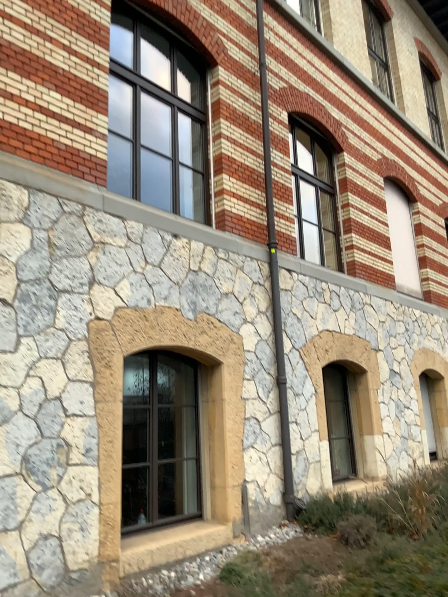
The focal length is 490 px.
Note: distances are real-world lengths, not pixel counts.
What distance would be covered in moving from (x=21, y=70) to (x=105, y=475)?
3.60 m

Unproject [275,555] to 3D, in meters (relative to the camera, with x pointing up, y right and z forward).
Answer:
(-2.31, 0.46, 4.33)

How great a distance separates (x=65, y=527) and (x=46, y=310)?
1687 millimetres

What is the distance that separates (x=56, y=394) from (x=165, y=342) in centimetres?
123

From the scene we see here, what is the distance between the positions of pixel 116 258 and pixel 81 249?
15.6 inches

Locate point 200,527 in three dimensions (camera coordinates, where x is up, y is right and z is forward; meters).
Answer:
(-2.34, -0.22, 4.92)

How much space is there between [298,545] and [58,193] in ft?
12.7

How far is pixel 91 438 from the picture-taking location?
4094mm

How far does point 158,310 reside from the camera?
4.93 m

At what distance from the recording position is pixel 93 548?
391 cm

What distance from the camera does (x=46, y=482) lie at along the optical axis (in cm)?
375

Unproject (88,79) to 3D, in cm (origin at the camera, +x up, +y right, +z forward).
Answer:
(215, -136, 498)

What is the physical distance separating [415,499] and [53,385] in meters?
3.30

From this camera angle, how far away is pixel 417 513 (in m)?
4.36

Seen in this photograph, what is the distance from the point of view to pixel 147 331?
4750 millimetres

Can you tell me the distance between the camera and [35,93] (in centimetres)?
444

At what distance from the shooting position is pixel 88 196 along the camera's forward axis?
4566mm

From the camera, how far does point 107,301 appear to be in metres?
4.51
